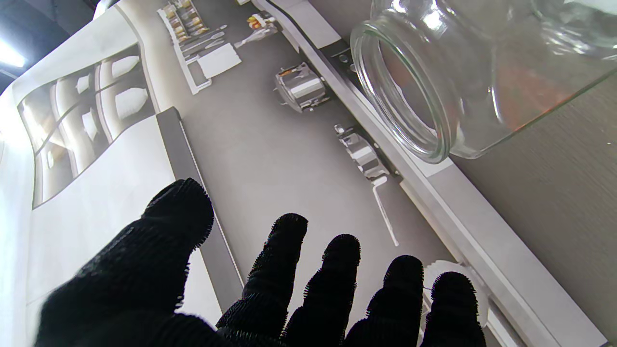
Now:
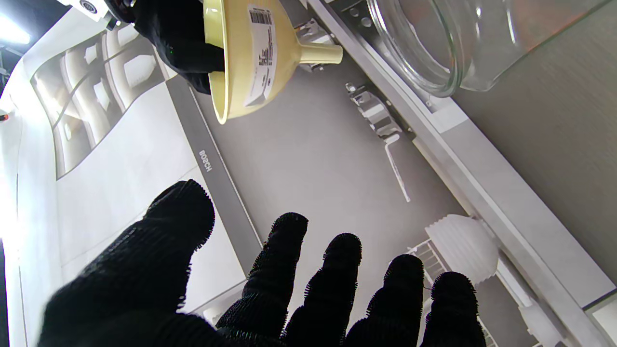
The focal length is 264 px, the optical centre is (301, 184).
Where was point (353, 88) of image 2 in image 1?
[341, 130]
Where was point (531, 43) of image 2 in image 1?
[518, 123]
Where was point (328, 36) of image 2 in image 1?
[318, 80]
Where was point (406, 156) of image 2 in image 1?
[394, 199]
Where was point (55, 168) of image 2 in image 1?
[32, 196]
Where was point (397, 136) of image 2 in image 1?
[385, 178]
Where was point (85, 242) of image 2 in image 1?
[54, 279]
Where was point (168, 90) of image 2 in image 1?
[158, 124]
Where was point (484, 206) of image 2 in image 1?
[472, 252]
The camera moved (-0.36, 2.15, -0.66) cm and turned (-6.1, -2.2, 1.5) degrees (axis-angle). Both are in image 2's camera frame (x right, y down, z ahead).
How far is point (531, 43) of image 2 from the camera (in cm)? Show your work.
Same point in image 1: (518, 123)
Lens distortion: small
With the camera's turn undone = (518, 123) rotated by (6.1, 2.2, -1.5) degrees = (541, 84)
Parallax in y = 84 - 43 = 41 px
Pixels from centre = 84 - 184 = -100 px
Depth = (focal length × move down - pixels from centre × move ahead) / parallax = (264 × 2.15 - (-100) × (-0.66)) / 41 = (567.6 - 66) / 41 = 501.6 / 41 = 12.2 cm
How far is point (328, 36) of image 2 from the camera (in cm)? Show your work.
Same point in image 1: (318, 80)
Lens distortion: small
With the camera's turn undone = (318, 80) rotated by (6.1, 2.2, -1.5) degrees = (326, 45)
Parallax in y = 45 - 36 = 9 px, too small to triangulate
Depth by eye ≈ 58.2 cm
